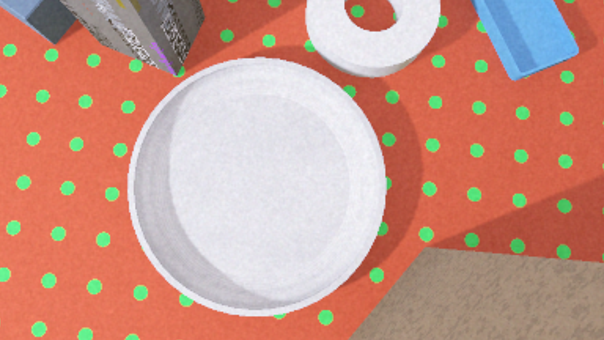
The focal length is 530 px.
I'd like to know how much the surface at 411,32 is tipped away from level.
about 0 deg
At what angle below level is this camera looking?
about 83 deg
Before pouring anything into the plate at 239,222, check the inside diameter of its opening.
about 0.13 m
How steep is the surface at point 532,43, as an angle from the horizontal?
about 0 deg
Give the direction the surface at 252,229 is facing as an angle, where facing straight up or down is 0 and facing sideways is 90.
about 0 deg
